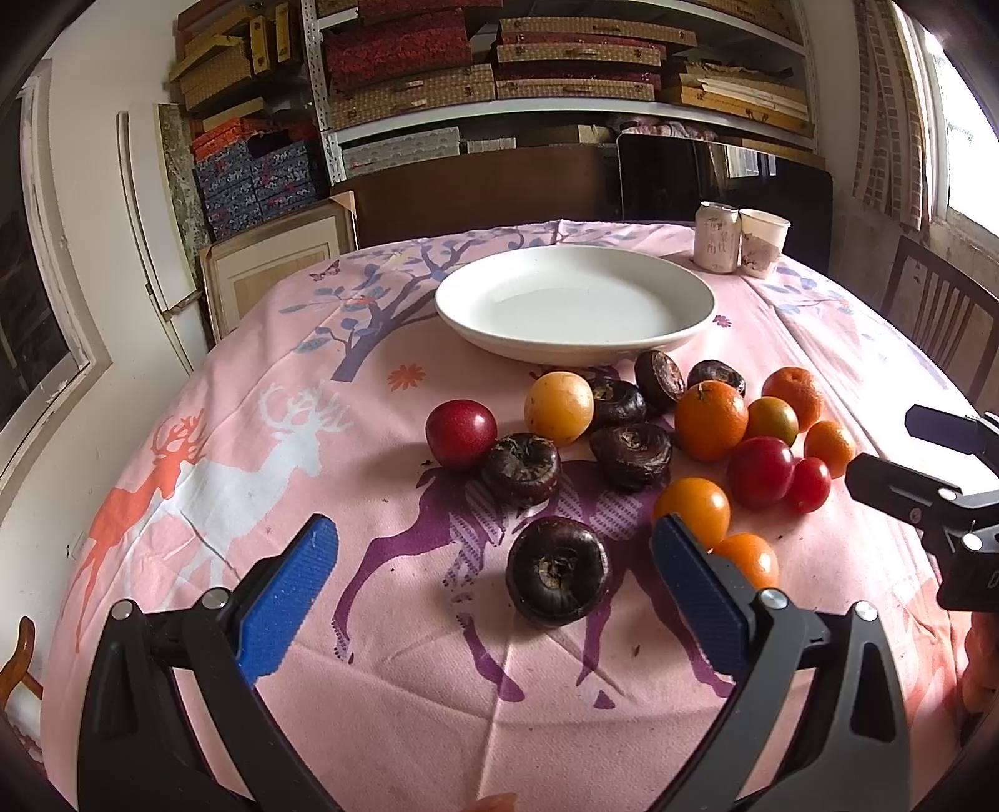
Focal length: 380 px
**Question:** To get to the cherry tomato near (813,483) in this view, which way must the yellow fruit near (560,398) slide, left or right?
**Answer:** right

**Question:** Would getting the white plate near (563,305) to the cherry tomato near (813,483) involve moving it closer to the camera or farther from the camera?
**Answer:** closer

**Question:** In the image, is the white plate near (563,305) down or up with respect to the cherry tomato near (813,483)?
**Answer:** up

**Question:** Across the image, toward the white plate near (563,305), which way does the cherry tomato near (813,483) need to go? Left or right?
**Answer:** left

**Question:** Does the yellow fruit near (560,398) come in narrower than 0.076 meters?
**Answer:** yes

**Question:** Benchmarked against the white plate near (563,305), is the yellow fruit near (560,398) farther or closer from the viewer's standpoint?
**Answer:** closer

